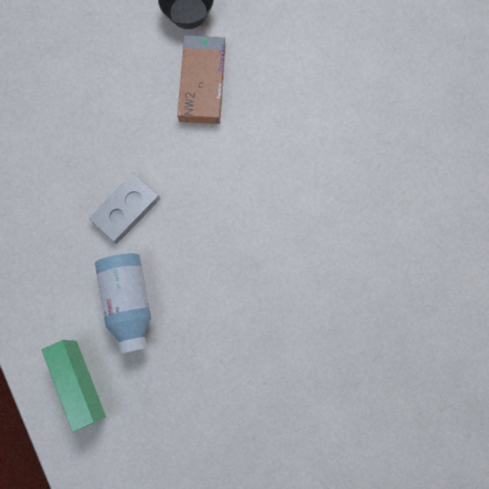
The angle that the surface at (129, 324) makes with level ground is 33°.
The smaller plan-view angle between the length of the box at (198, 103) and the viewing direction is 6°.
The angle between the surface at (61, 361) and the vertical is 90°.
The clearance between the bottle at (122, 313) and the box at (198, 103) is 18.5 centimeters.
